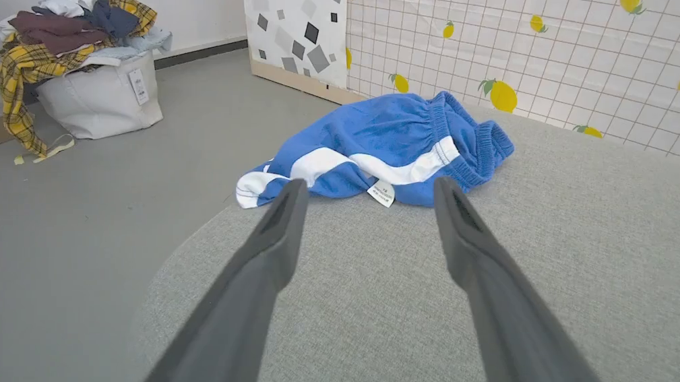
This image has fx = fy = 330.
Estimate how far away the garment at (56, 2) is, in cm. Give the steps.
Actual size ≈ 10.7 cm
Opposite edges: (38, 2), (77, 2)
Size in pixels = 77 - 38 = 39 px
Depth = focal length * actual size / size in pixels = 330 * 10.7 / 39 = 90.5 cm
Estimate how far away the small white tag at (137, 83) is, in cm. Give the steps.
Actual size ≈ 10.5 cm
Opposite edges: (134, 70), (143, 103)
Size in pixels = sqrt((143 - 134)^2 + (103 - 70)^2) = 34 px
Depth = focal length * actual size / size in pixels = 330 * 10.5 / 34 = 101.9 cm
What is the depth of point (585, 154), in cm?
39.1
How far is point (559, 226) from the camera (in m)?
0.282
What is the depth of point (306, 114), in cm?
125.0
